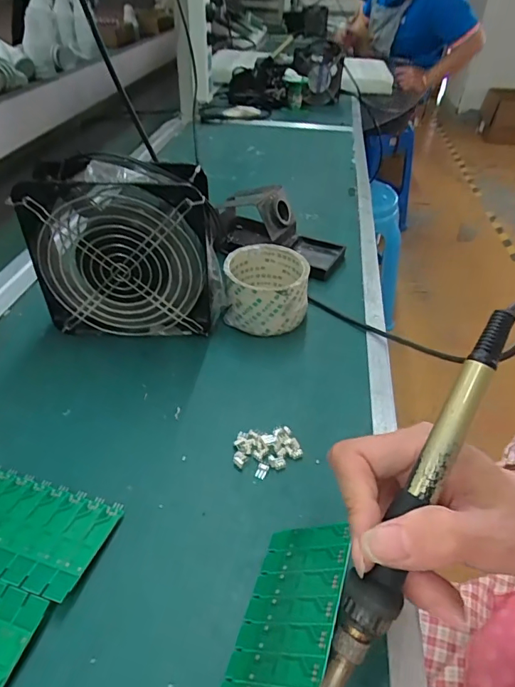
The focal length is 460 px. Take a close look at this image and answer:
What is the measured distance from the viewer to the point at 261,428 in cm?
36.0

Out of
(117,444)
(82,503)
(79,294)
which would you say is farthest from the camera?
(79,294)

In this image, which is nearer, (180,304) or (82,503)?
(82,503)

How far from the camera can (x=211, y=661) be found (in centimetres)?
24.2

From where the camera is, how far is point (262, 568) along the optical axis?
278mm

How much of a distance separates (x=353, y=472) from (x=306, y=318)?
294 mm

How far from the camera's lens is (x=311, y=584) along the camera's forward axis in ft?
0.801

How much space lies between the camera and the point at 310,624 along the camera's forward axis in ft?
0.737

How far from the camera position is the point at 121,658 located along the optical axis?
0.796ft

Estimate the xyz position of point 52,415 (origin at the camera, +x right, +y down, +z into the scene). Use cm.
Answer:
(-16.4, 5.8, 36.9)

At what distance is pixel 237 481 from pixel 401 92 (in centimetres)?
202.4

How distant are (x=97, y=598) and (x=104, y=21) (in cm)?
228.1

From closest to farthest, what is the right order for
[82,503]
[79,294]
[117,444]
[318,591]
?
[318,591], [82,503], [117,444], [79,294]

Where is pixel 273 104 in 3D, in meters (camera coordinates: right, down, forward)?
(0.041, -0.612, 1.174)

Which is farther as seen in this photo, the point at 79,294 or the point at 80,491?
the point at 79,294

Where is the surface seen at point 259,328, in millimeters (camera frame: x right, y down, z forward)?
(2, -14, 445)

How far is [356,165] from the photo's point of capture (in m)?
0.841

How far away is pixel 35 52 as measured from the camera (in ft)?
4.394

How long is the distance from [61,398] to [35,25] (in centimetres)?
144.7

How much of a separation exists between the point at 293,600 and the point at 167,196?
294 millimetres

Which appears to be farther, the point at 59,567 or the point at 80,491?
the point at 80,491

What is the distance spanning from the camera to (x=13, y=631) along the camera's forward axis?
24.0 centimetres

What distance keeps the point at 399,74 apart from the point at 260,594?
1.961 m
